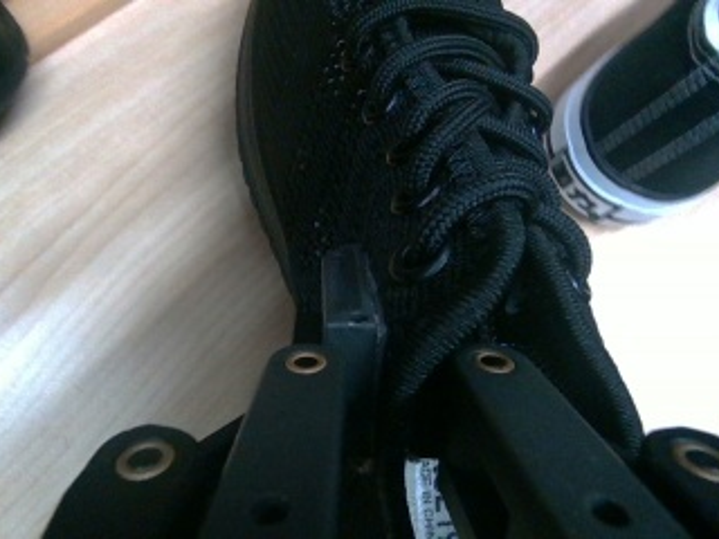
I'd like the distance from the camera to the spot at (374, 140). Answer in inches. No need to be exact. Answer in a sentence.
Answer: The spot at (374, 140) sits 4 inches from the camera.
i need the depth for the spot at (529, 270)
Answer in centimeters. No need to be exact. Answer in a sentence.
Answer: From where the picture was taken, the spot at (529, 270) is about 9 centimeters away.
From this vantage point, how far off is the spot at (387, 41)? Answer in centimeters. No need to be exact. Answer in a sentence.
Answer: The spot at (387, 41) sits 11 centimeters from the camera.
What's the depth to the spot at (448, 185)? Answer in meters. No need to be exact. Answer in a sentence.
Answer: The spot at (448, 185) lies at roughly 0.10 meters from the camera.
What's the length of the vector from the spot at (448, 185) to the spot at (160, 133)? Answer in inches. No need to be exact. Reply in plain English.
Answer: Straight-line distance, the spot at (448, 185) to the spot at (160, 133): 6 inches.
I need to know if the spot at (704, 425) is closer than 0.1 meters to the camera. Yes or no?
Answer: no
